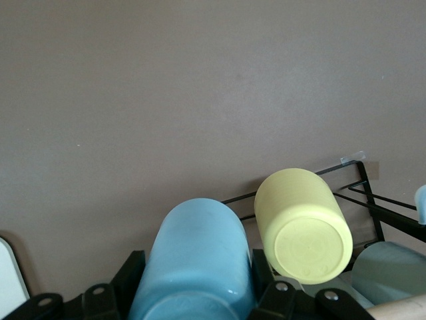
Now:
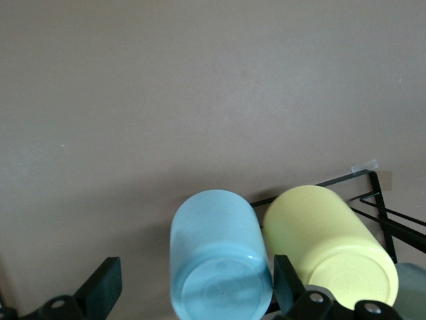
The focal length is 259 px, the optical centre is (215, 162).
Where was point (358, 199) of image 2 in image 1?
[347, 187]
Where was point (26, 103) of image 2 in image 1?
[46, 108]
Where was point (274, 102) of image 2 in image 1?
[267, 100]
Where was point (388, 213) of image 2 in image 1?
[375, 199]
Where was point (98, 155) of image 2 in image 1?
[110, 153]
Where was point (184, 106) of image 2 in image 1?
[185, 107]
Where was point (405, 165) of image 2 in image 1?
[391, 155]
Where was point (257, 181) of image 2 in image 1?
[254, 172]
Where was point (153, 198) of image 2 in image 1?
[159, 190]
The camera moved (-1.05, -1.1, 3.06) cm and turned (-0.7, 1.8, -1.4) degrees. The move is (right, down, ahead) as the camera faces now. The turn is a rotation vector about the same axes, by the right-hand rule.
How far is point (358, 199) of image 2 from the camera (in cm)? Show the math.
Same point in image 1: (347, 187)
Lens distortion: small
Corrected for the turn = (347, 187) rotated by (0.7, -1.8, 1.4) degrees = (336, 187)
Shift in x = 336 - 358 = -22 px
Pixels from centre = 336 - 215 = 121 px
Depth = (focal length * move right - pixels from centre * move ahead) / shift = (259 * (-1.05) - 121 * 3.06) / (-22) = (-271.95 - 370.26) / (-22) = -642.21 / (-22) = 29.2 cm
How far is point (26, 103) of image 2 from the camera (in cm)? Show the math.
Same point in image 1: (46, 108)
Lens distortion: small
Corrected for the turn = (46, 108) rotated by (0.7, -1.8, 1.4) degrees = (35, 99)
Shift in x = 35 - 26 = 9 px, too small to triangulate
Depth ~ 28.7 cm
